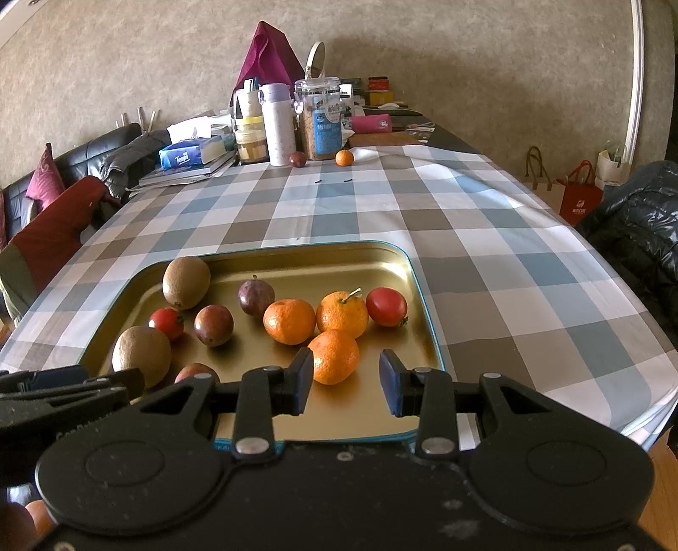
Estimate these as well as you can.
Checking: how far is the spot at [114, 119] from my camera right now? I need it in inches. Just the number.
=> 58.9
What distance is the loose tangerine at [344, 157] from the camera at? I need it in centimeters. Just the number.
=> 62.5
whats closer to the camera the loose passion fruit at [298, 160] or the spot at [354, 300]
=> spot at [354, 300]
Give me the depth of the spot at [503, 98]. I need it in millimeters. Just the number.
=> 1521
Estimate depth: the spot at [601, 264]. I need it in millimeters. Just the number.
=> 324
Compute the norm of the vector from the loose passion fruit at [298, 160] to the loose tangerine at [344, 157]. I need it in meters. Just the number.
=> 0.098
